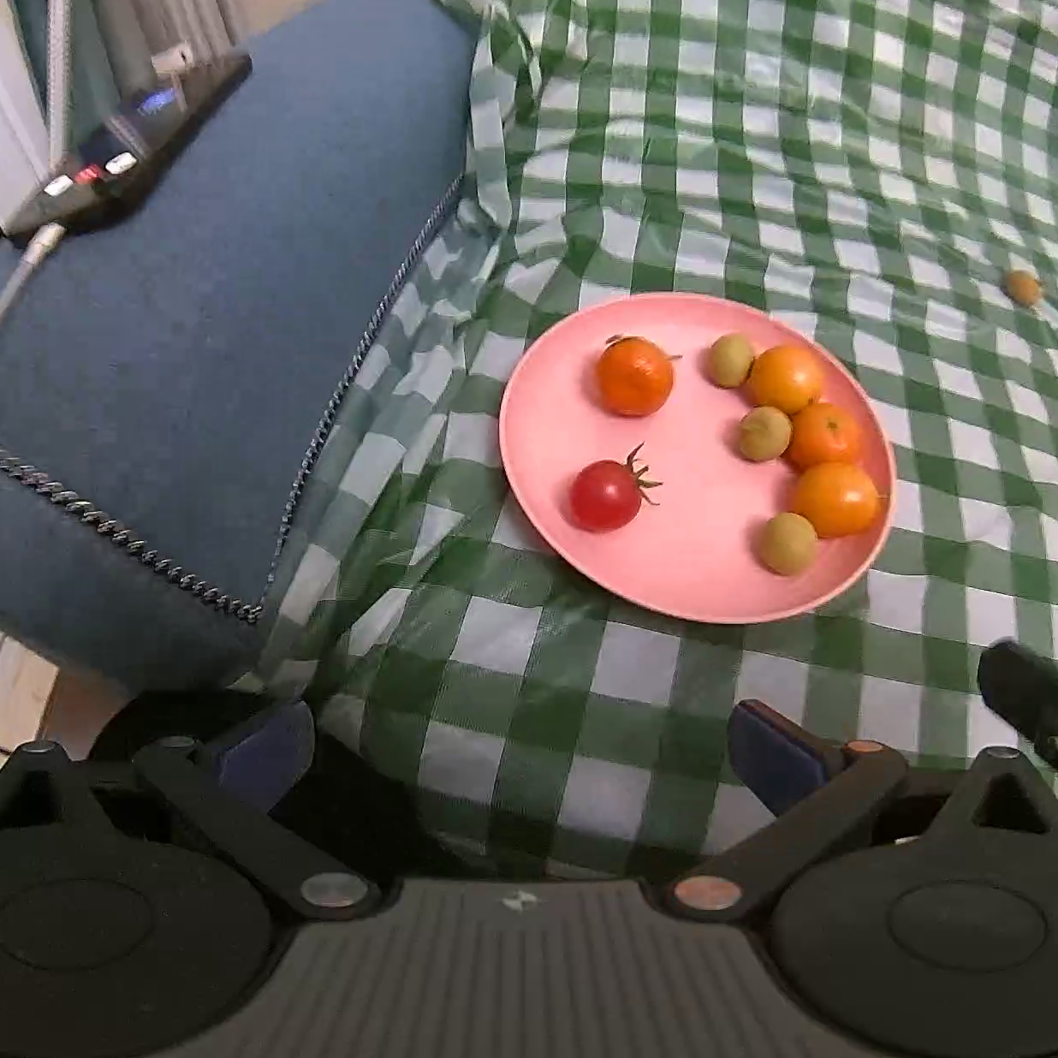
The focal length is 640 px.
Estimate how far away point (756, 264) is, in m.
0.383
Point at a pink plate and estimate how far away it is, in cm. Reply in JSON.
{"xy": [680, 560], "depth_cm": 28.4}
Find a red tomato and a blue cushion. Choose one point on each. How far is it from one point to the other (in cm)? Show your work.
Red tomato: pixel (605, 494), depth ≈ 27.8 cm
Blue cushion: pixel (167, 366), depth ≈ 19.3 cm
Offset across the image ≈ 16.7 cm
Depth offset = 27.8 − 19.3 = 8.5 cm
Total distance = √(offset across the image² + depth offset²) = √(16.7² + 8.5²) = 18.7 cm
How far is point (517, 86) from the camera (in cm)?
39.9
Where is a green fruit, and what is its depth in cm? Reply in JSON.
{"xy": [786, 544], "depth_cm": 26.9}
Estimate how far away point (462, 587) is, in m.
0.280
